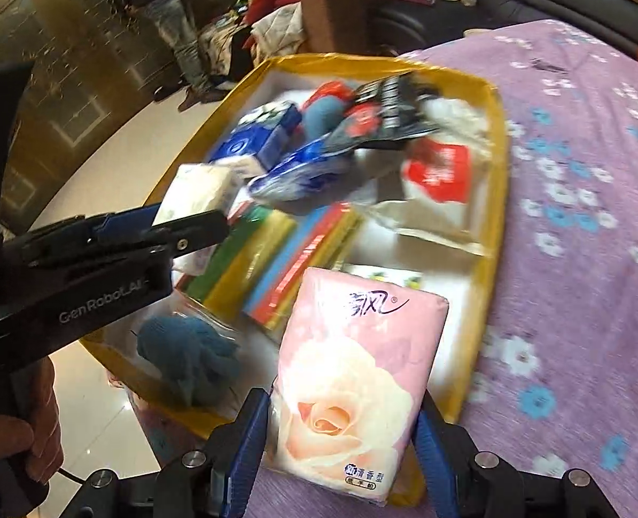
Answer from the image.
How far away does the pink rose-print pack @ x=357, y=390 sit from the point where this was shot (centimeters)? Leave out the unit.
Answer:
9.9
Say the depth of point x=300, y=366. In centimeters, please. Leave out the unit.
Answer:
10.7
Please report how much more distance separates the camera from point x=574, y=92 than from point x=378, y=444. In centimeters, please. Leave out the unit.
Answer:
18.0
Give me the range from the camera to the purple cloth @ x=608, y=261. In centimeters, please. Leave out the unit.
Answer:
17.2
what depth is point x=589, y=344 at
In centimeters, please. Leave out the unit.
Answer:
15.1
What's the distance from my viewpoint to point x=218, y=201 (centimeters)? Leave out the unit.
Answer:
17.8
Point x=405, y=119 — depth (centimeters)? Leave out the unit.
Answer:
18.8
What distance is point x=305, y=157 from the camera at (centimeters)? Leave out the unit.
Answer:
21.5
